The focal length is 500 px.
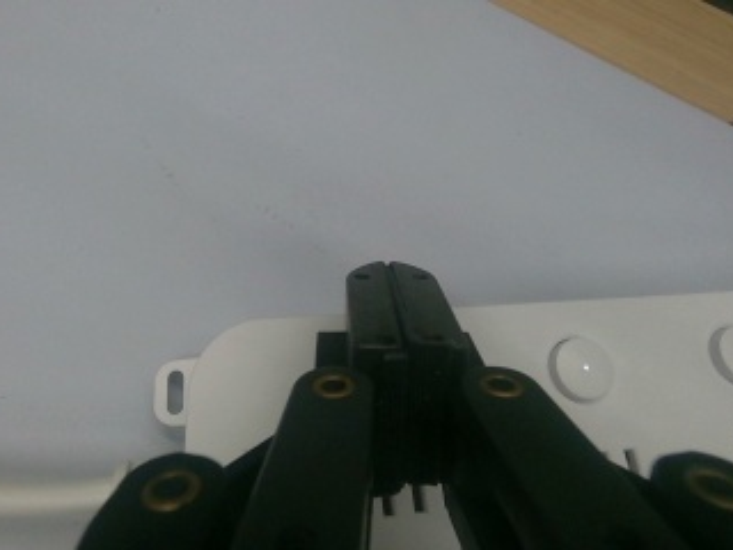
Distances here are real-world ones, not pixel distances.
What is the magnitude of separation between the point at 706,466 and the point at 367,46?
0.593 ft

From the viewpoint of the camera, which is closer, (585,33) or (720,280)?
(720,280)

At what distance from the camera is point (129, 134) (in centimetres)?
16.2

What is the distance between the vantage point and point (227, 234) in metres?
0.15

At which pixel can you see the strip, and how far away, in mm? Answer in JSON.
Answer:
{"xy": [651, 333], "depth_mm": 130}

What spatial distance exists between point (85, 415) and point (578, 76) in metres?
0.22

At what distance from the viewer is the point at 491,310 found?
0.12 metres

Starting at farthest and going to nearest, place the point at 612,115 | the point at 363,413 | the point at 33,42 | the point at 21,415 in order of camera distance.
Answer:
the point at 612,115, the point at 33,42, the point at 21,415, the point at 363,413

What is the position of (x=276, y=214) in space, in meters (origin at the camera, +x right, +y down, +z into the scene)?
(-0.030, -0.020, 0.160)

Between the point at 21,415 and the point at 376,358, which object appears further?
the point at 21,415

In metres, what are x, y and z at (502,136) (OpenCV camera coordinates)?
(0.051, -0.052, 0.191)

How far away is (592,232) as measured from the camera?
181mm

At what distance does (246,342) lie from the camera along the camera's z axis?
0.11 m

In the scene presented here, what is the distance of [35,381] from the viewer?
12.8 cm

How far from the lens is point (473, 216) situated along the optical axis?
0.17 m

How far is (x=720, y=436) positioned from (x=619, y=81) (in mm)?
153

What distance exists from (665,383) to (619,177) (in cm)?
9.6

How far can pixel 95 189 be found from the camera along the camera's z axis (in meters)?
0.15
